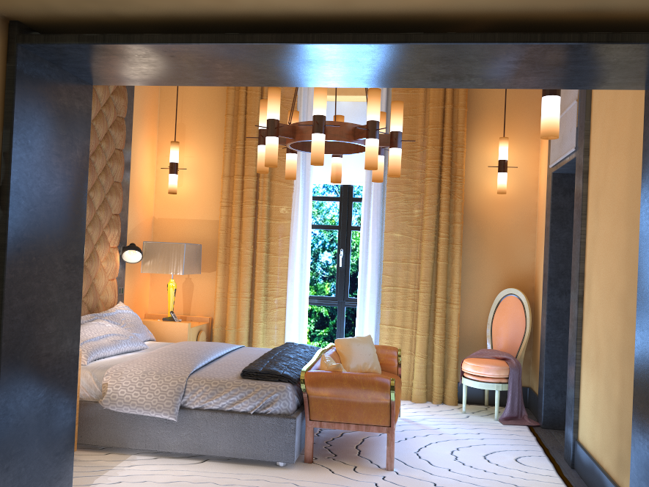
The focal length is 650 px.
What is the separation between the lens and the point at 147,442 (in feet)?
13.8

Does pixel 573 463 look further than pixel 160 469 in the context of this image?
Yes

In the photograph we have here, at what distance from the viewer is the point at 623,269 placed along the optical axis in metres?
3.58

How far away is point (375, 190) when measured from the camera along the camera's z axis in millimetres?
6365

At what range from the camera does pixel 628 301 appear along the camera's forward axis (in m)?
3.47

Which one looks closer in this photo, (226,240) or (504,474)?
(504,474)

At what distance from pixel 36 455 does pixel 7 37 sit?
1682mm

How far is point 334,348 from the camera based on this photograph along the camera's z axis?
553 centimetres

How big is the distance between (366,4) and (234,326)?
4728 millimetres

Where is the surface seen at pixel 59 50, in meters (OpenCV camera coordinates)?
(-1.03, -0.75, 2.54)

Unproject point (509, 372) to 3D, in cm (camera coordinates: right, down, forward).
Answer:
(161, 112, 564)

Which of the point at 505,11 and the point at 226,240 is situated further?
the point at 226,240

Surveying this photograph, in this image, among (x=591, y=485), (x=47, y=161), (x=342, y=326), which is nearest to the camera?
(x=47, y=161)

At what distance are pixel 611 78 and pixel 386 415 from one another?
8.16 ft

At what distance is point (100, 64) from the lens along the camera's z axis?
8.87ft

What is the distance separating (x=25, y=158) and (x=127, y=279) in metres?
3.88

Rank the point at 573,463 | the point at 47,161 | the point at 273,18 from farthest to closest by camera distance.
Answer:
1. the point at 573,463
2. the point at 47,161
3. the point at 273,18

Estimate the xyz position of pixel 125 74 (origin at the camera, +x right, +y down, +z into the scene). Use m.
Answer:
(-0.87, -0.73, 2.83)

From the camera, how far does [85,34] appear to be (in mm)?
2438

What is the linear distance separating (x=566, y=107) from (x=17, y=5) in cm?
398

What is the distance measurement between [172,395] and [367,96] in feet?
8.02

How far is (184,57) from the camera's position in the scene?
8.36ft

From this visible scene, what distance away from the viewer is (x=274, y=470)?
13.3ft
